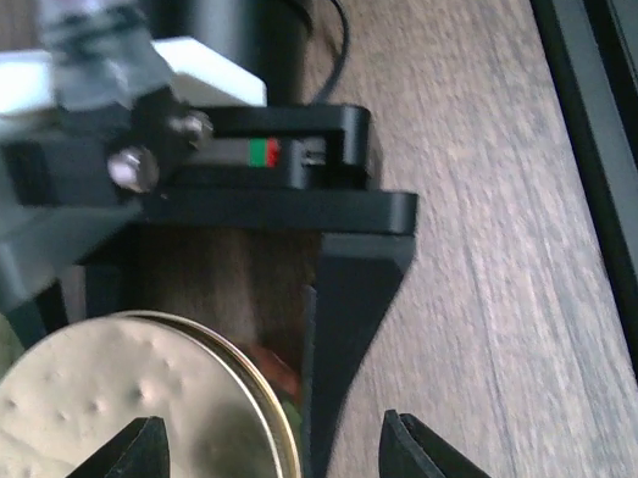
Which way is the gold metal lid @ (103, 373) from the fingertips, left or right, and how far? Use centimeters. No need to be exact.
Looks like 4cm left.
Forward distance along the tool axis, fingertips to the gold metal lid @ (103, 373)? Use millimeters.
That'd be 21mm.
